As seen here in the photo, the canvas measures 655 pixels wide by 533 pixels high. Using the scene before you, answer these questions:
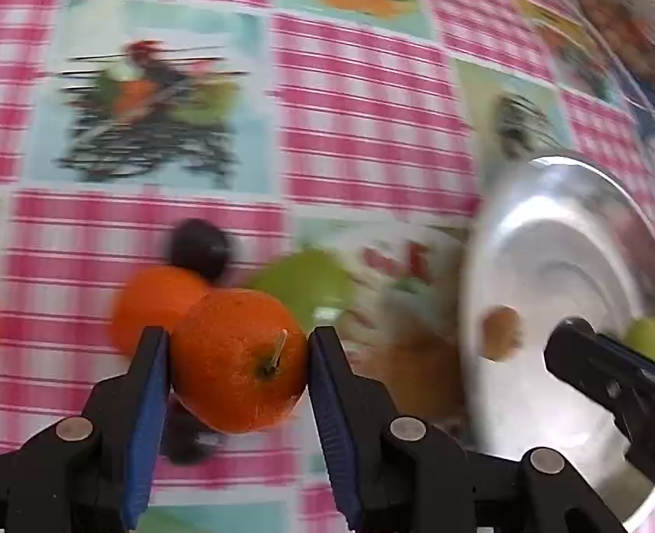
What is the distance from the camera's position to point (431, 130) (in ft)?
0.886

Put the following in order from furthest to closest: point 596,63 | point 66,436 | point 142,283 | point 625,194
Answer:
point 596,63 → point 625,194 → point 142,283 → point 66,436

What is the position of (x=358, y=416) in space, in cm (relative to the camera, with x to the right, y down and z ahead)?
(0.7, 2.8, 8.8)

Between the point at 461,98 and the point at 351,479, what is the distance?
27.1cm

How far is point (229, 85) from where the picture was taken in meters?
0.226

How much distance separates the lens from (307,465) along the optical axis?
0.188 m

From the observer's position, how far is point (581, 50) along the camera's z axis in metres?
0.399

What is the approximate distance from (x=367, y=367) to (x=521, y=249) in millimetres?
125

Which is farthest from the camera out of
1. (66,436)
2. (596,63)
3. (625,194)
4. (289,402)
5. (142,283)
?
(596,63)

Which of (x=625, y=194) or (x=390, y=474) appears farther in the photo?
(x=625, y=194)

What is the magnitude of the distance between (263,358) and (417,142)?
18.9 cm

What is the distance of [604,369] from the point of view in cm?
14.2

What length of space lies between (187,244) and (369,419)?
11.1 centimetres

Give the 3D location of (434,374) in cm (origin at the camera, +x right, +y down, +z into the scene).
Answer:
(5.3, 5.2, 22.5)

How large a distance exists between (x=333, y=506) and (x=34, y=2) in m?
0.294

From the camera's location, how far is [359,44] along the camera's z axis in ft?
0.884

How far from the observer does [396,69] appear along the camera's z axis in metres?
0.275

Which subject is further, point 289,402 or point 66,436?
point 289,402

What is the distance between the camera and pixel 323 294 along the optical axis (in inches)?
7.01

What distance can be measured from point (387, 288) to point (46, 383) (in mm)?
156

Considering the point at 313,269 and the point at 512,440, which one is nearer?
the point at 313,269

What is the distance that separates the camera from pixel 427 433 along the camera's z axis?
0.274 ft

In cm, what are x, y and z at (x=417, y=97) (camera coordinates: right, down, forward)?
(5.7, -10.0, 27.4)
